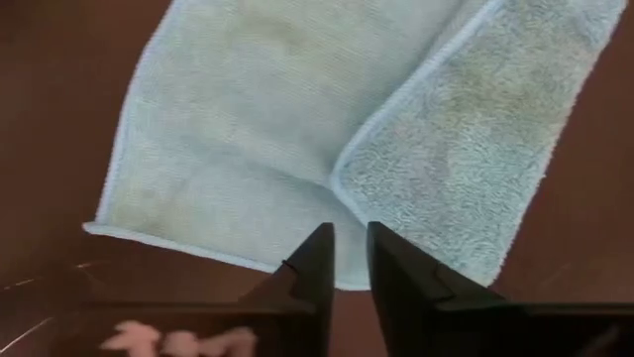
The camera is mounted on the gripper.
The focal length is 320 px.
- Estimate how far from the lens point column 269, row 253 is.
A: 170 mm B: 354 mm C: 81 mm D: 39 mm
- A
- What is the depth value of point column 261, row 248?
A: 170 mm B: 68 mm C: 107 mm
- A
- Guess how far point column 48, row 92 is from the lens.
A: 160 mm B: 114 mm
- A
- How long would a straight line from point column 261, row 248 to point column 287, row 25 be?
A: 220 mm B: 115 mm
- B
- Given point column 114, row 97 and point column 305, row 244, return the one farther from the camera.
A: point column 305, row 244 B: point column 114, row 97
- B
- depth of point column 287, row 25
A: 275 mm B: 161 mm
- B
